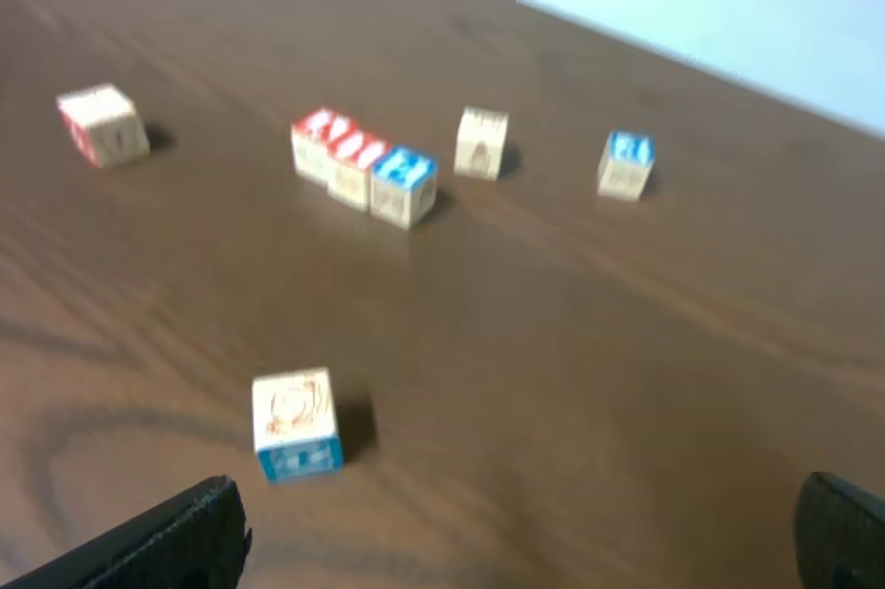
Question: Is the wooden cube at 98,110 left or right of the gripper, and by how much (inches)? Just the number. Count right as positive.
Answer: -9.3

Question: Looking down the gripper's axis, how far ahead of the tips is the wooden cube at 98,110 (inches)? Just the number.
Answer: 10.4

Question: In the wrist image, what vertical offset does the wooden cube at 98,110 have from the end effector's pointing axis (inches)? Just the number. Positive means up.
Answer: +1.7

